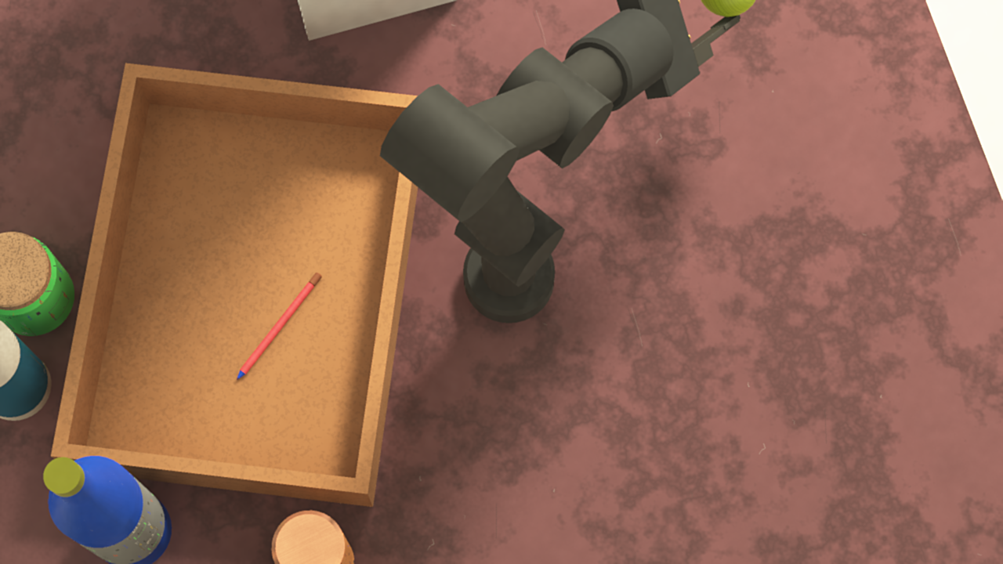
What is the depth separation between the bottle seen at column 106, row 510 and pixel column 581, row 213, the farther of the two? Give it in metres. No need to be exact.
0.3 m

How far is pixel column 597, row 56 from where the picture was taken? Give it in metres. No need to be exact.
1.6 m

Depth reading at pixel column 339, row 105? Give it in metres. No need to be exact.
1.9 m

